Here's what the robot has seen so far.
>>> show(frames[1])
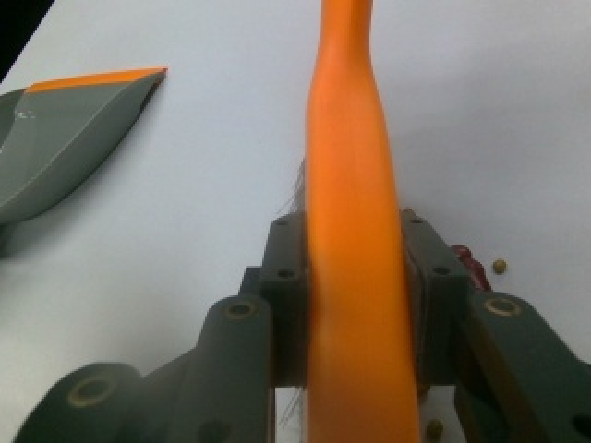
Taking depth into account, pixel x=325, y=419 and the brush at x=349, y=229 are 0.036 m apart.
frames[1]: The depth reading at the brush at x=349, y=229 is 0.082 m.
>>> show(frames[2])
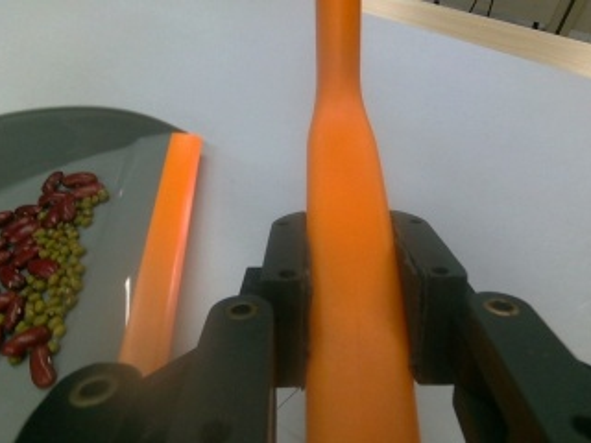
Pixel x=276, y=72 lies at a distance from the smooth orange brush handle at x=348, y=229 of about 0.238 m.
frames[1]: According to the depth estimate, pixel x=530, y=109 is 0.147 m from the camera.
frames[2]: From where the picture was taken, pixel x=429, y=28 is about 0.371 m away.
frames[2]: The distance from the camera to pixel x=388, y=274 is 0.088 m.
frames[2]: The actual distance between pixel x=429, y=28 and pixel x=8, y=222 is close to 0.365 m.
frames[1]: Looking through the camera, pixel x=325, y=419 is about 0.069 m away.
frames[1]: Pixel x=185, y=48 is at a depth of 0.283 m.
